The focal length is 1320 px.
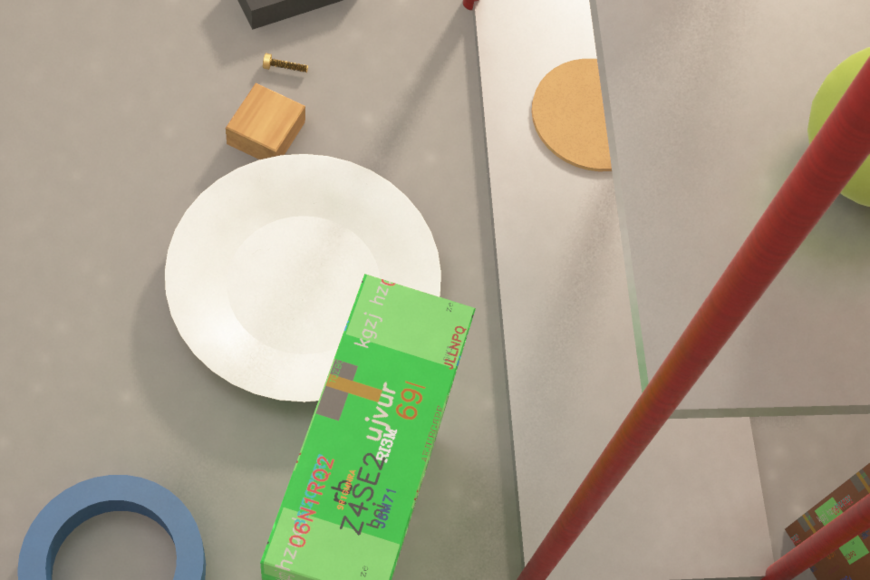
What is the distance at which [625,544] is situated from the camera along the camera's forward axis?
83.0 centimetres

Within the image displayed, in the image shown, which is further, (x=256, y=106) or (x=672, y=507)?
(x=256, y=106)

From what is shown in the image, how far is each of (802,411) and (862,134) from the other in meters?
0.23

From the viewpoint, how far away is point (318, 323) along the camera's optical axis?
0.88 meters

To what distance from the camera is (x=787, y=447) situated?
881mm

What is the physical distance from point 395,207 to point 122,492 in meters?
0.27

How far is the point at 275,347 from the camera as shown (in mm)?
871

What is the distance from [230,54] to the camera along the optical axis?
970 mm

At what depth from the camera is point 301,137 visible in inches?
37.24

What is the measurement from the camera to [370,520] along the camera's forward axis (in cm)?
62.1

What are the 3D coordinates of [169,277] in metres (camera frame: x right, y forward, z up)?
(-0.175, 0.866, 0.008)

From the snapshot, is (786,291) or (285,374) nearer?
(786,291)

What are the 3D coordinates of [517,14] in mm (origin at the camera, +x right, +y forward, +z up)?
(63, 997, 208)

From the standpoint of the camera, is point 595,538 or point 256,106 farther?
point 256,106

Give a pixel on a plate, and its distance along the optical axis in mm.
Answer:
[289, 267], 897 mm

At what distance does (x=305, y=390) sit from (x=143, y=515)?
12.7 cm

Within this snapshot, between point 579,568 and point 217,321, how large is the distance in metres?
0.28

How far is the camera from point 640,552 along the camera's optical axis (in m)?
0.83

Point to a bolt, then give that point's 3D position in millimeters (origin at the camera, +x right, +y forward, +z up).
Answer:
[283, 64], at (-111, 962, 164)
